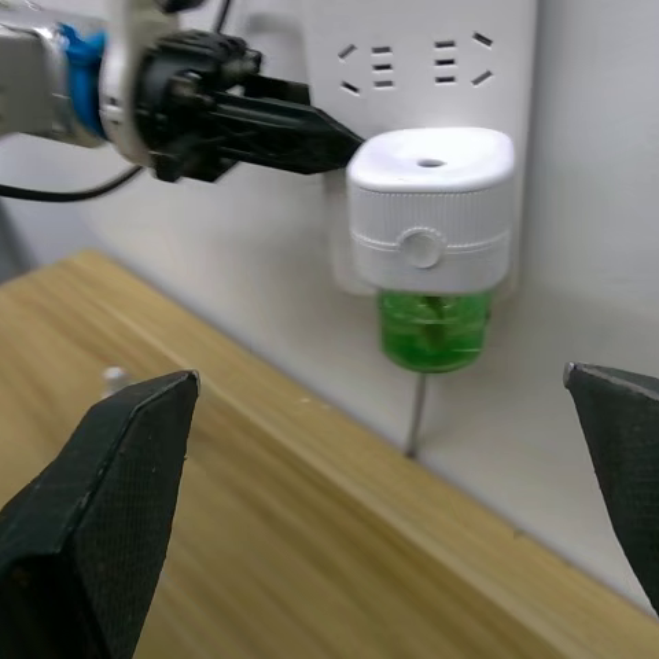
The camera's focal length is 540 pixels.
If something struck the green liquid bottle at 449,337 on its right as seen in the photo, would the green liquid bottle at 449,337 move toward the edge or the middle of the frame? the middle
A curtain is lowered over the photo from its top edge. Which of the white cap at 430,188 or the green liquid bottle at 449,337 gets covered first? the white cap
